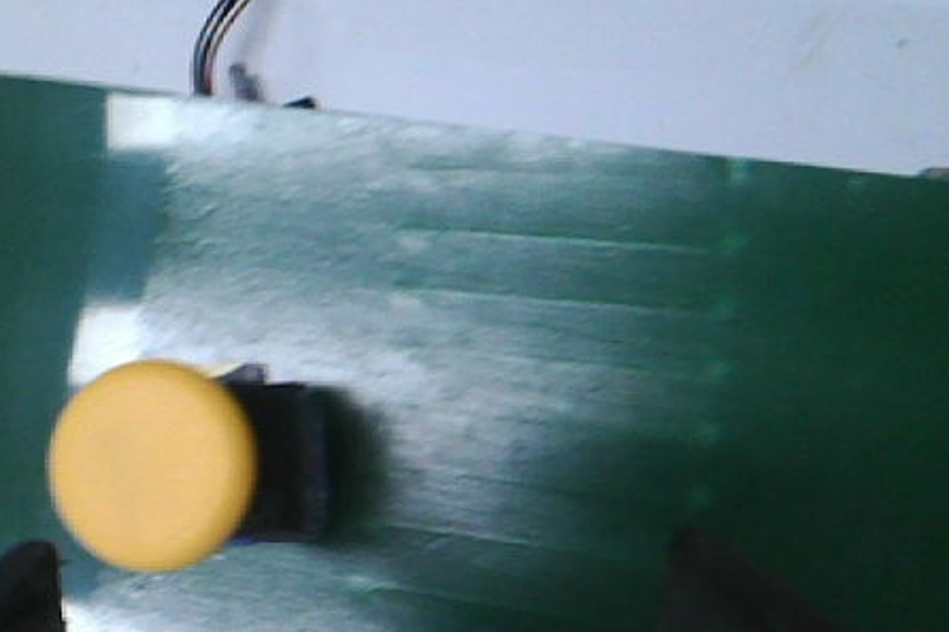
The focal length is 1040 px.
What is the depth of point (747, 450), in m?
0.236
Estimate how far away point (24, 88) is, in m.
0.282
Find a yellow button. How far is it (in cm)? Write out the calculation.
Position in the image: (152, 445)
Edge pixels: (47, 466), (254, 466)
Size in the image = 254 - 47 = 207 px
Physical size ≈ 3.8 cm
Depth = focal length × physical size / size in the image = 1040 × 3.8 / 207 = 19.1 cm
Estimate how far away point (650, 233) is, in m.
0.245
